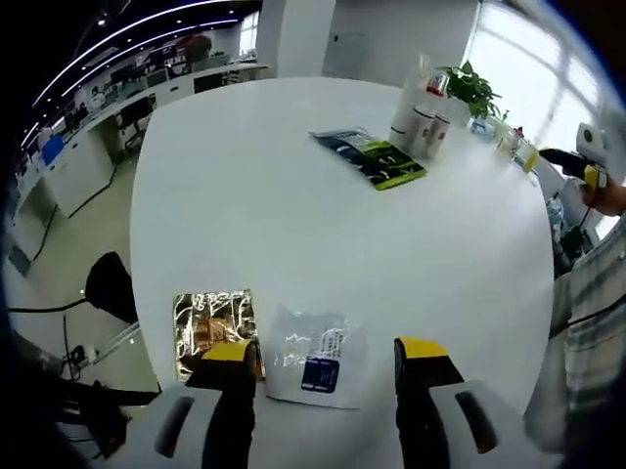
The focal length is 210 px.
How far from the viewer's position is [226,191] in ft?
0.647

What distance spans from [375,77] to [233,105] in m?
2.851

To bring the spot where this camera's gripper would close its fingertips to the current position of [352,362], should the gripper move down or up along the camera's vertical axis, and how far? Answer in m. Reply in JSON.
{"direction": "down", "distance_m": 0.024}

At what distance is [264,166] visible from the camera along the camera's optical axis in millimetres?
230

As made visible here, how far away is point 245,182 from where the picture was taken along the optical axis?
20.9 cm

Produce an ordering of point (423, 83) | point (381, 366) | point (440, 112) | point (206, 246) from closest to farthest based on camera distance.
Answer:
point (381, 366), point (206, 246), point (423, 83), point (440, 112)

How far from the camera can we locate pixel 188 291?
0.131 metres

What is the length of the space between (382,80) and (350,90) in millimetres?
2364

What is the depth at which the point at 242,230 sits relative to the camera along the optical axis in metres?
0.171

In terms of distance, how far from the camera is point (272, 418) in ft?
0.298

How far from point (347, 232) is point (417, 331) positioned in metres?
0.104

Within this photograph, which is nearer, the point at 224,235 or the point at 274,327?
the point at 274,327

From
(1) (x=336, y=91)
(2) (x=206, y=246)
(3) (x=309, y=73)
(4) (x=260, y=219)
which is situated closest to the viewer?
(2) (x=206, y=246)

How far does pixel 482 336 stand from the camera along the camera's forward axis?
134mm

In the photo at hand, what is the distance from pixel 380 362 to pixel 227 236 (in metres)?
0.155

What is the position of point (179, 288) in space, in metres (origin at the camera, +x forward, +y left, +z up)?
(0.131, 0.111, -0.032)

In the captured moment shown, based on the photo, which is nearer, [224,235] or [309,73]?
[224,235]

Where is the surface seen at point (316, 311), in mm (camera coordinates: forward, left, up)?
(138, 4, -44)

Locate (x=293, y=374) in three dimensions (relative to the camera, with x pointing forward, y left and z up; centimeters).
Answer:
(11.1, 1.8, -7.9)

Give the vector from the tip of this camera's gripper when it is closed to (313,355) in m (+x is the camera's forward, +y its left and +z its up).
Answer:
(-0.004, 0.003, -0.018)

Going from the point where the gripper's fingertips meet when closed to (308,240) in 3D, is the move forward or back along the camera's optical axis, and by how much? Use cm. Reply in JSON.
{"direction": "forward", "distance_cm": 4.8}

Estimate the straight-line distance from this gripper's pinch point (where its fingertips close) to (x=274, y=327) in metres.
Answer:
0.030

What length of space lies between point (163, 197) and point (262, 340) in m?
0.199

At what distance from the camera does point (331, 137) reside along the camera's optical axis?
11.42 inches

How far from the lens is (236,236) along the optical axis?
0.545 ft

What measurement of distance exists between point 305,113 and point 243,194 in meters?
0.283

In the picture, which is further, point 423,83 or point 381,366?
point 423,83
